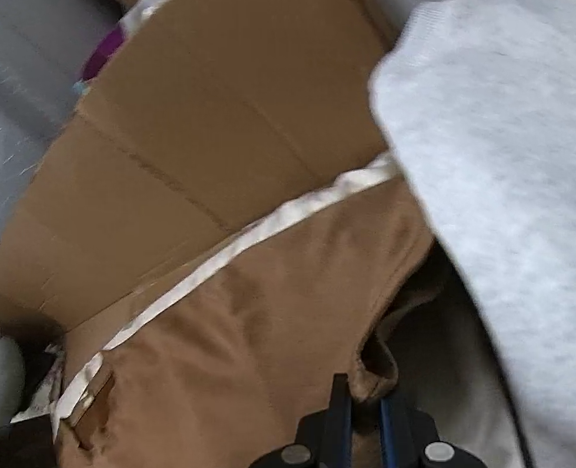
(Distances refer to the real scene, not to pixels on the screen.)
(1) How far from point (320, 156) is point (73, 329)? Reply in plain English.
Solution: Measured in 3D, the distance from point (73, 329) to point (320, 156) is 565 millimetres.
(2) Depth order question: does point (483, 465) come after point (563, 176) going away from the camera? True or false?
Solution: false
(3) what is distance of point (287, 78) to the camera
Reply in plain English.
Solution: The camera sees point (287, 78) at a depth of 257 millimetres.
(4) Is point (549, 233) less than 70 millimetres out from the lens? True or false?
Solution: false
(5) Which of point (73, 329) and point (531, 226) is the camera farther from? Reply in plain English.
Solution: Given point (73, 329) and point (531, 226), the farther one from the lens is point (73, 329).
